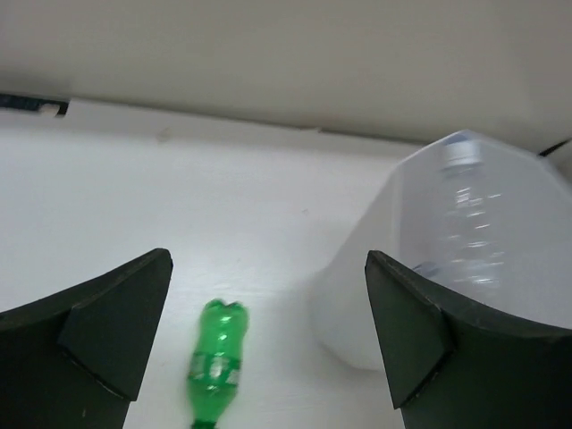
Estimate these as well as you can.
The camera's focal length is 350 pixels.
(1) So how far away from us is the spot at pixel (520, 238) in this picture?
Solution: around 14.2 inches
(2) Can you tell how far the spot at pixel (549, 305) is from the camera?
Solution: around 13.2 inches
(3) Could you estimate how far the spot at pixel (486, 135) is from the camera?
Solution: around 28.5 inches
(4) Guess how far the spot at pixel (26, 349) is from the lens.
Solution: around 2.6 inches
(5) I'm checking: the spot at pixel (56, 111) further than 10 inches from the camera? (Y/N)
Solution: Y
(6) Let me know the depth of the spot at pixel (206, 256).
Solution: around 20.0 inches
